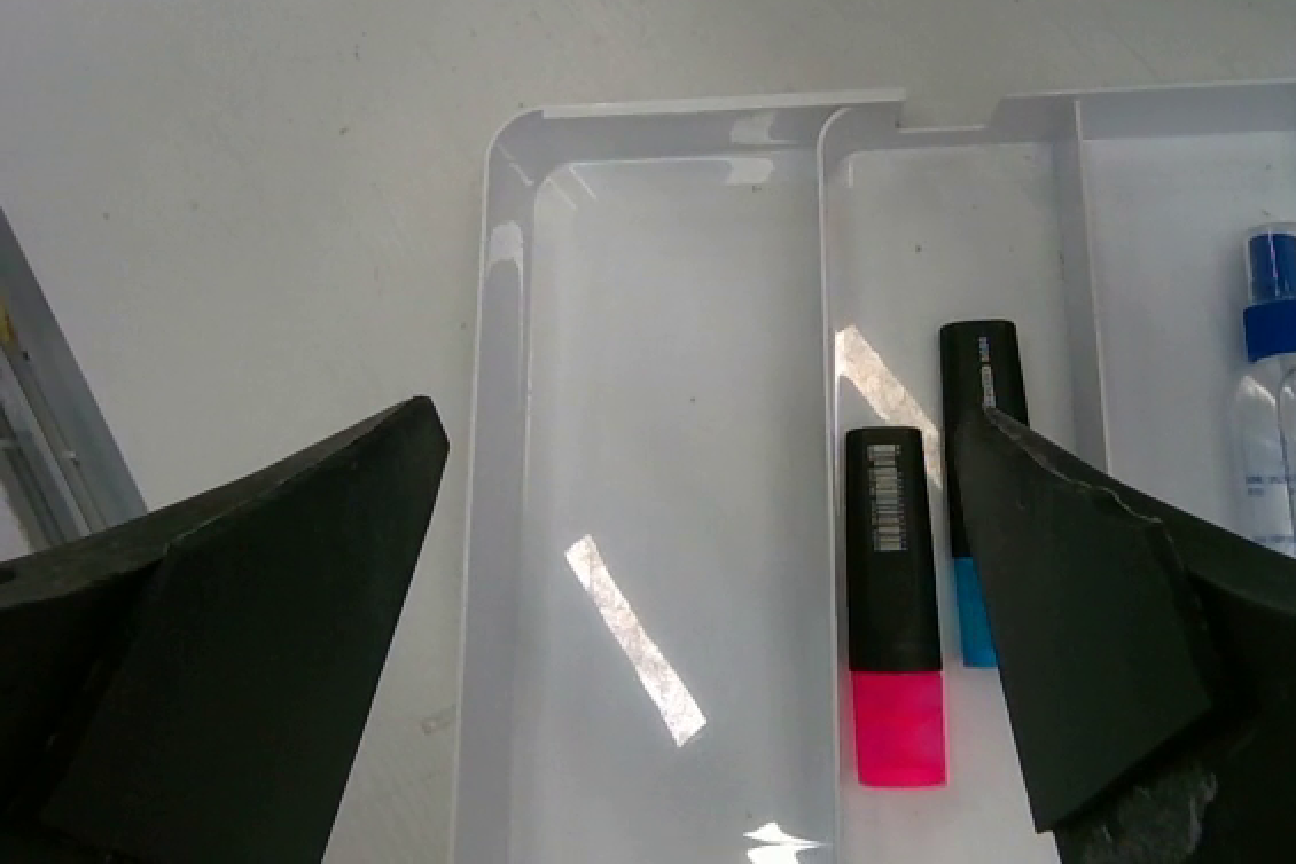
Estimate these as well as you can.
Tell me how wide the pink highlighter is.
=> ~2.6 centimeters
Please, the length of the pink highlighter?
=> ~10.3 centimeters
